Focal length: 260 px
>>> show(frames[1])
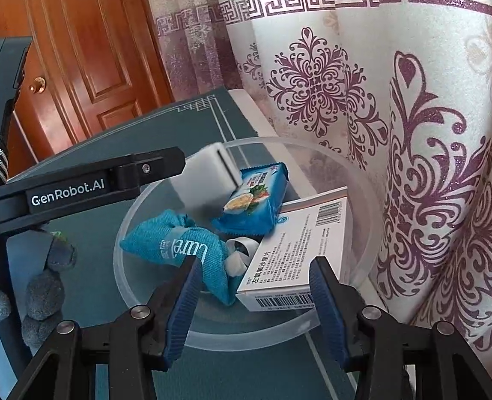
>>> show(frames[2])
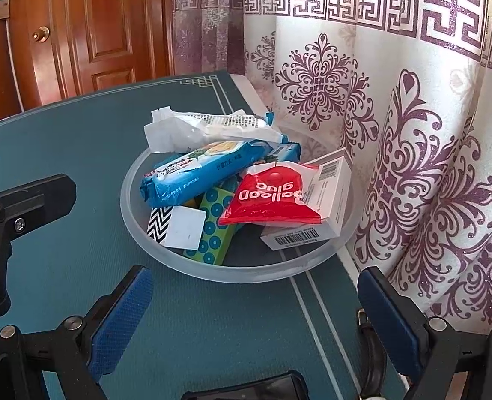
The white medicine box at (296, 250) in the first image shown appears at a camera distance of 156 millimetres.
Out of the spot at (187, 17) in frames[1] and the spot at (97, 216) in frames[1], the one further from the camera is the spot at (187, 17) in frames[1].
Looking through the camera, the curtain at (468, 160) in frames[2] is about 96 millimetres away.
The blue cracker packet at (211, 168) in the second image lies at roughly 189 millimetres from the camera.
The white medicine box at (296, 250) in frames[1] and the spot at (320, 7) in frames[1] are 270 millimetres apart.
